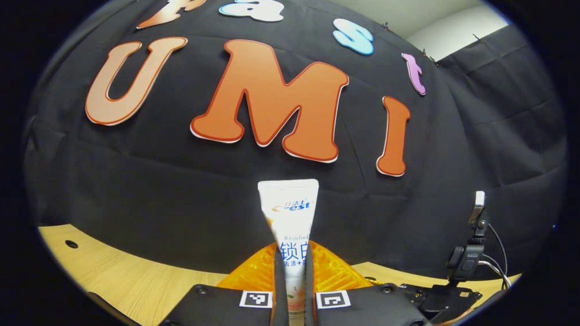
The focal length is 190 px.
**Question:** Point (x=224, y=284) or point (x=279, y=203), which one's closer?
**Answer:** Point (x=224, y=284).

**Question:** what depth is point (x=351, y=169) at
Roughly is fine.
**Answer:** 51cm.

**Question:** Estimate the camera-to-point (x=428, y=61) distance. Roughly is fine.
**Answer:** 80cm.

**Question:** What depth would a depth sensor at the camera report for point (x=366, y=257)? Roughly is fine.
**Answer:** 56cm.

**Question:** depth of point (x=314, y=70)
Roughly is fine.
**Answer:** 46cm.

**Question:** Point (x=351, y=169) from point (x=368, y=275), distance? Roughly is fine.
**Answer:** 45cm.

